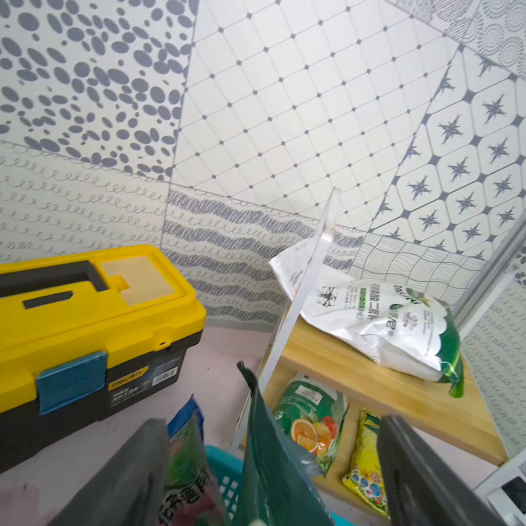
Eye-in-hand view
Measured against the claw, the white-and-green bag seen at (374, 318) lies right.
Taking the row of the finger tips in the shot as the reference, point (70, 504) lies below it.
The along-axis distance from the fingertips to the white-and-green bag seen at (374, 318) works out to 26 centimetres.
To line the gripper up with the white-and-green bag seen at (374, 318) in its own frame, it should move 13 centimetres to the right and 15 centimetres down.
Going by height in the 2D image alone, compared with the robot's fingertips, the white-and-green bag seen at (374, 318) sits higher.
